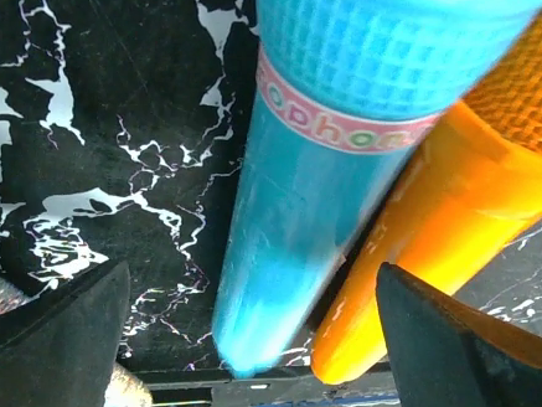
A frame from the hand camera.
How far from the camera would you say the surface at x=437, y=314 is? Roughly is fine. I'd say 10 centimetres.
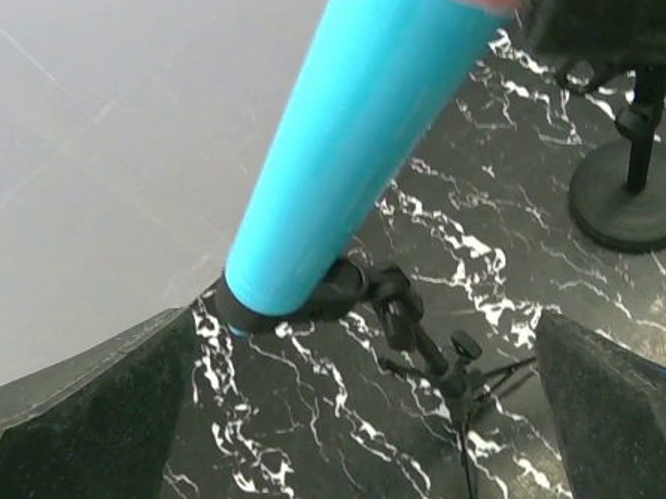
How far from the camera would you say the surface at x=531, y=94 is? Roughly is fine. I'd say 61 centimetres.
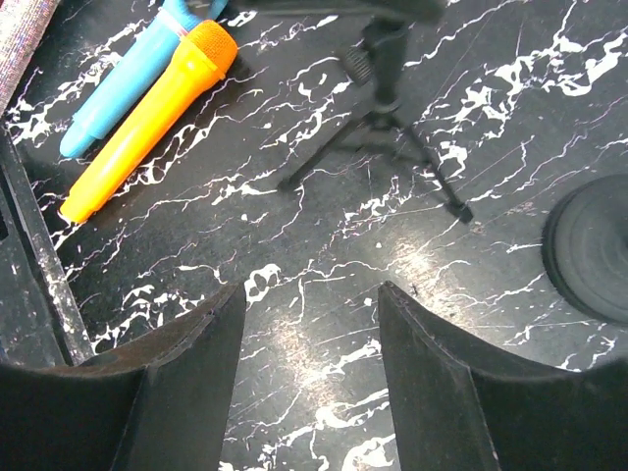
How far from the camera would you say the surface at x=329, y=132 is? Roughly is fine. I'd say 35 centimetres.
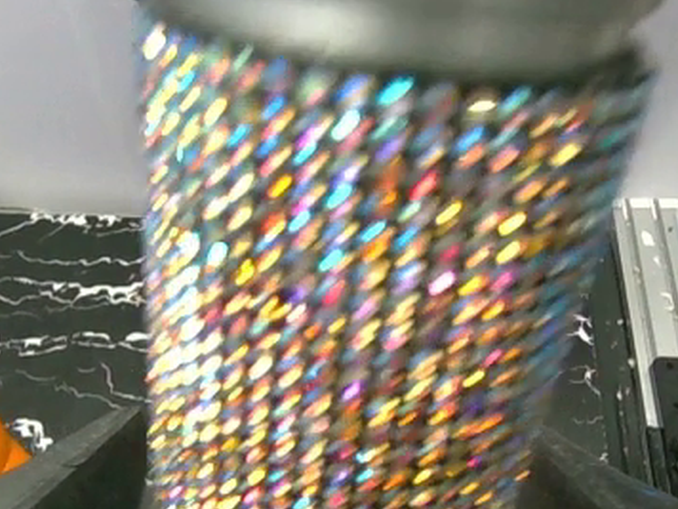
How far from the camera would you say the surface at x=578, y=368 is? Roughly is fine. I'd say 67 centimetres.
